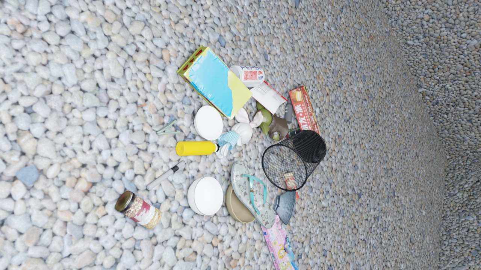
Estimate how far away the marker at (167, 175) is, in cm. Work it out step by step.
Edge pixels: (146, 189), (185, 162)
Physical size across the view ≈ 13.2 cm
Apparent size = √((185 - 146)² + (189 - 162)²) = 47 px
Focal length ≈ 340 px
Depth = focal length × physical size / apparent size = 340 × 13.2 / 47 = 95.5 cm
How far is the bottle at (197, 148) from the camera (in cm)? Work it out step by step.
Edge pixels: (175, 148), (218, 148)
Physical size across the view ≈ 13.0 cm
Apparent size = 218 - 175 = 43 px
Depth = focal length × physical size / apparent size = 340 × 13.0 / 43 = 102.8 cm
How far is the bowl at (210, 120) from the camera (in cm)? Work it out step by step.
Edge pixels: (208, 105), (208, 140)
Physical size across the view ≈ 11.1 cm
Apparent size = 140 - 105 = 35 px
Depth = focal length × physical size / apparent size = 340 × 11.1 / 35 = 107.8 cm
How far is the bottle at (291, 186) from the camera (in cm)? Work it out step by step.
Edge pixels: (288, 172), (295, 199)
Physical size across the view ≈ 11.1 cm
Apparent size = √((295 - 288)² + (199 - 172)²) = 28 px
Depth = focal length × physical size / apparent size = 340 × 11.1 / 28 = 134.8 cm
